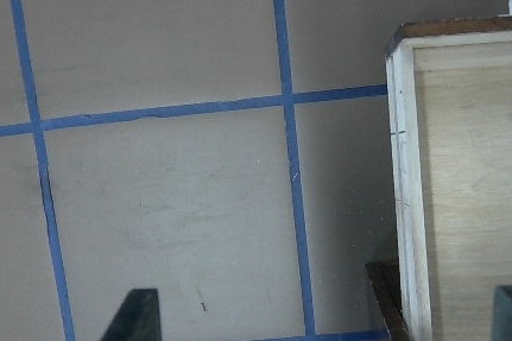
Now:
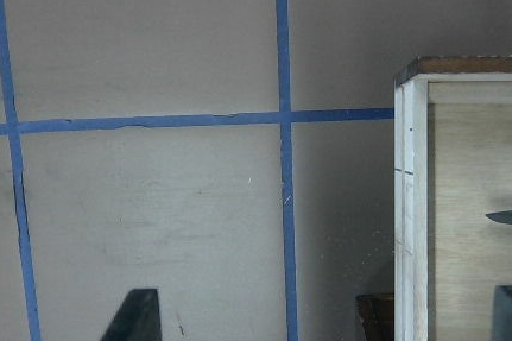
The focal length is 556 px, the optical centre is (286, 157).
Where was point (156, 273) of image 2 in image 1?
[177, 254]
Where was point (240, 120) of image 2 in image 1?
[246, 105]
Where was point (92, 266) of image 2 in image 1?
[116, 251]
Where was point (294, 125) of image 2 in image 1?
[296, 106]
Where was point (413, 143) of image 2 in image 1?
[404, 104]
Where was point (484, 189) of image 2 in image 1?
[474, 146]
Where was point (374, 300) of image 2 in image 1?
[383, 266]
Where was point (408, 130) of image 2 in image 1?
[398, 93]
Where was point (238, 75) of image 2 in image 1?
[241, 63]
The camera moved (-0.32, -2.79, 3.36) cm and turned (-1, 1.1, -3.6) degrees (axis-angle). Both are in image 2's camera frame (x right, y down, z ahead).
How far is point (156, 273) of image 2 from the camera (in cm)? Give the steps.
Same point in image 1: (177, 254)
Lens distortion: small
Without the rotation = (177, 254) rotated by (1, -1.1, 3.6) degrees = (161, 237)
Disparity in y = 237 - 273 = -36 px
Pixels from centre = 237 - 157 = 80 px
Depth = (focal length * move down - pixels from centre * move ahead) / disparity = (556 * (-2.79) - 80 * 3.36) / (-36) = (-1551.24 - 268.8) / (-36) = -1820.04 / (-36) = 50.6 cm
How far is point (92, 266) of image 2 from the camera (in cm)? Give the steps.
Same point in image 1: (116, 251)
Lens distortion: small
Without the rotation = (116, 251) rotated by (1, -1.1, 3.6) degrees = (99, 230)
Disparity in y = 230 - 266 = -36 px
Pixels from centre = 230 - 157 = 73 px
Depth = (focal length * move down - pixels from centre * move ahead) / disparity = (556 * (-2.79) - 73 * 3.36) / (-36) = (-1551.24 - 245.28) / (-36) = -1796.52 / (-36) = 49.9 cm
